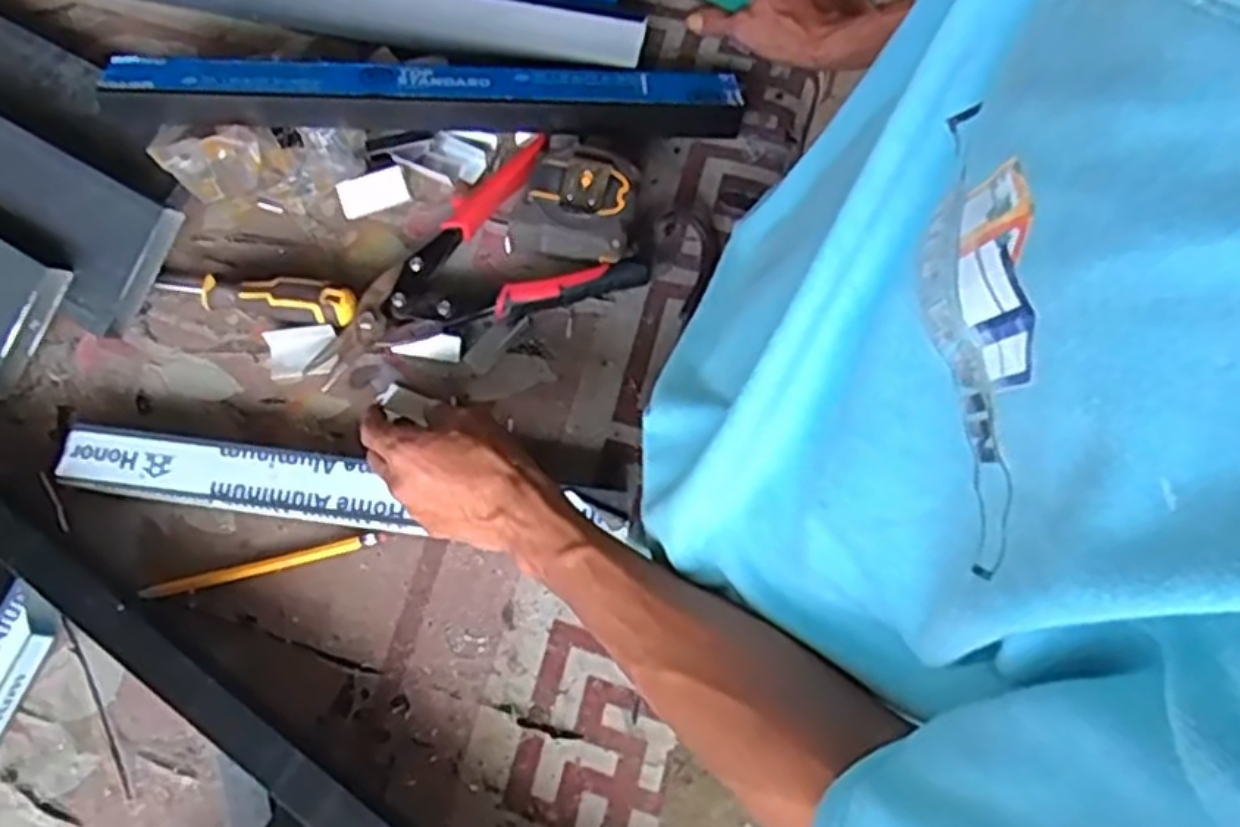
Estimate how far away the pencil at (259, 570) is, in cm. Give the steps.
Edges: (141, 596), (377, 538)
Physical size parallel to the image plane ≈ 15.3 cm
Size in pixels = √((377 − 141)² + (596 − 538)²) = 243 px
Focal length ≈ 920 px
Distance = focal length × physical size / size in pixels = 920 × 15.3 / 243 = 57.9 cm
